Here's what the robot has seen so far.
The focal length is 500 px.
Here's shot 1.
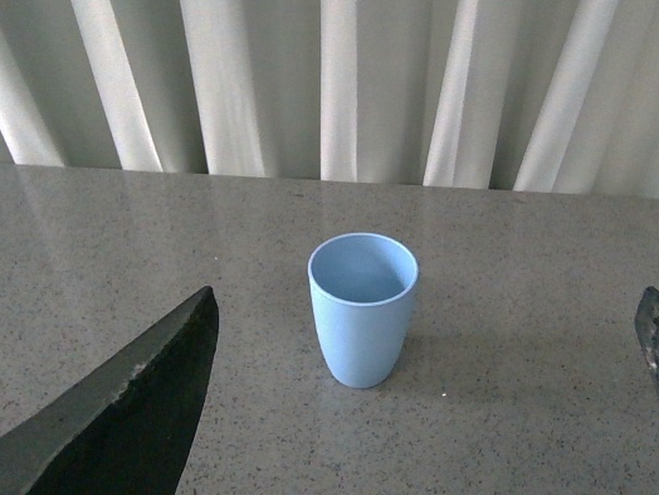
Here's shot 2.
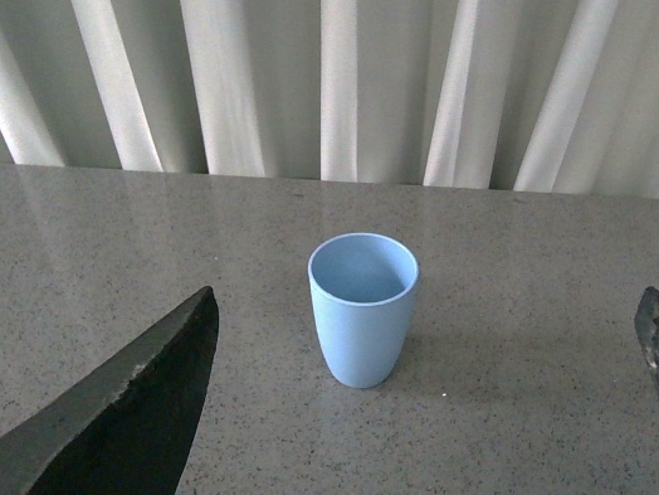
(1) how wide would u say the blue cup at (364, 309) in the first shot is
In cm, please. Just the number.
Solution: 7
